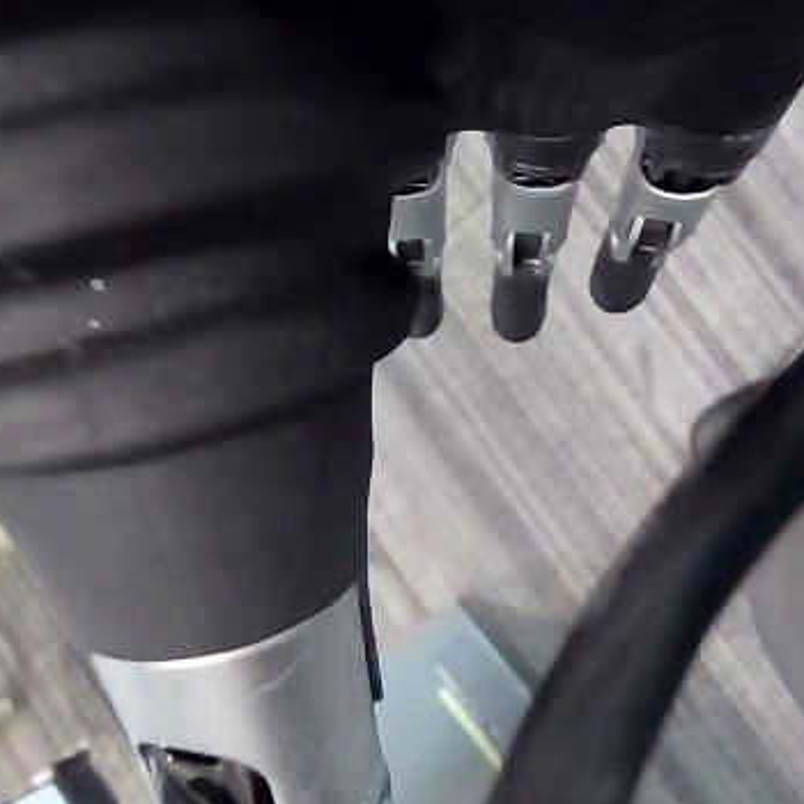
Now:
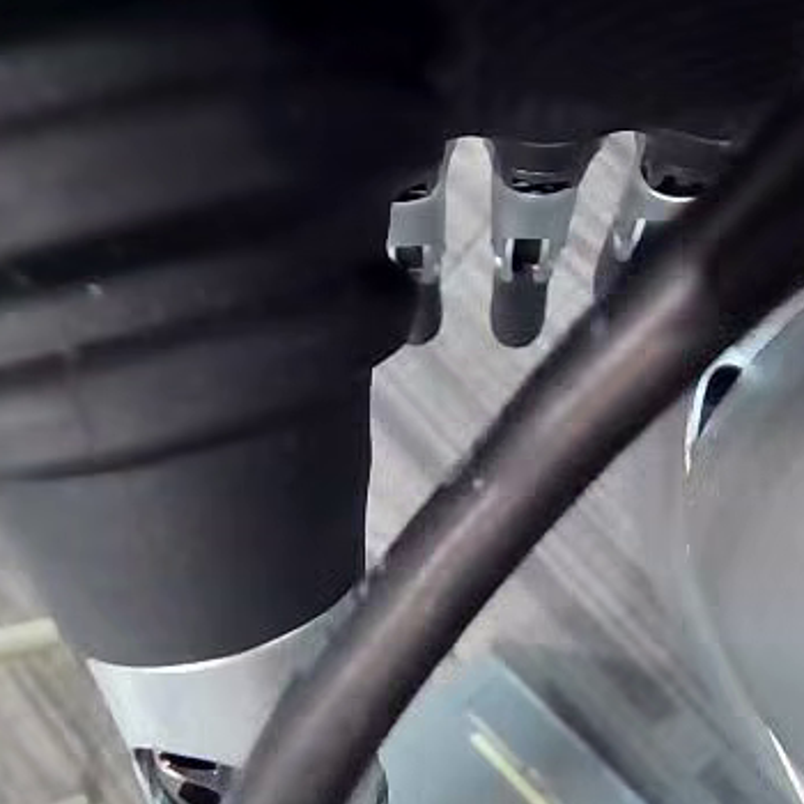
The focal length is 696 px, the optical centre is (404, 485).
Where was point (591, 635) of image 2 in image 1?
[563, 604]
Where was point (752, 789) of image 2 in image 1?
[695, 766]
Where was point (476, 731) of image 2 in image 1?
[444, 686]
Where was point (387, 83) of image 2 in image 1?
on the gripper
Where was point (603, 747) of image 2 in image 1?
hidden
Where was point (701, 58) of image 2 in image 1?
on the gripper
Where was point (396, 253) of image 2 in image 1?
on the gripper
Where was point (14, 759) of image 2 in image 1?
out of view
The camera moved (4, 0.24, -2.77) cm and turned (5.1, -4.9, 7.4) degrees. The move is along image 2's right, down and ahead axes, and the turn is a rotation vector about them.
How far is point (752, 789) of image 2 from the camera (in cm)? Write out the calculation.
In image 1: (695, 766)
Lens distortion: small
With the camera's turn undone = (695, 766) rotated by (-5.1, 4.9, -7.4) degrees = (823, 807)
Shift in x = 823 - 752 = 71 px
Pixels from centre = 823 - 404 = 419 px
Depth = (focal length × move right - pixels from centre × move ahead) / shift = (696 × 4 - 419 × (-2.77)) / 71 = (2784 - (-1160.63)) / 71 = 3944.63 / 71 = 55.6 cm
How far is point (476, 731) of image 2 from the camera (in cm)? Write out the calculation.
In image 1: (444, 686)
Lens distortion: small
With the camera's turn undone = (444, 686) rotated by (-5.1, 4.9, -7.4) degrees = (537, 746)
Shift in x = 537 - 476 = 61 px
Pixels from centre = 537 - 404 = 133 px
Depth = (focal length × move right - pixels from centre × move ahead) / shift = (696 × 4 - 133 × (-2.77)) / 61 = (2784 - (-368.41)) / 61 = 3152.41 / 61 = 51.7 cm
